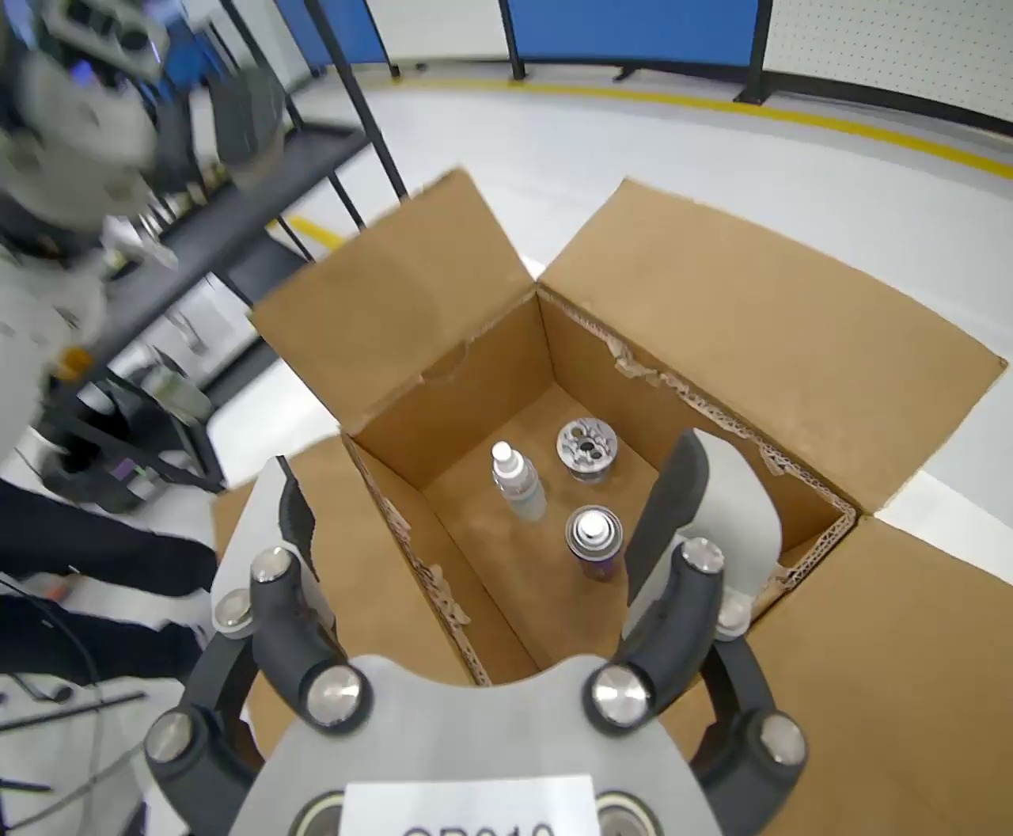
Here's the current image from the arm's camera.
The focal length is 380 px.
How broad is the holed metal lid?
1. 6.2 cm 2. 2.9 cm 3. 4.3 cm 4. 9.0 cm
1.

I'd like to know which is nearer the camera: the purple aerosol can or the holed metal lid.
1. the holed metal lid 2. the purple aerosol can
2.

Q: distance between the holed metal lid seen at (586, 447) and the purple aerosol can seen at (593, 542)?
1. 16.9 cm 2. 11.8 cm
2.

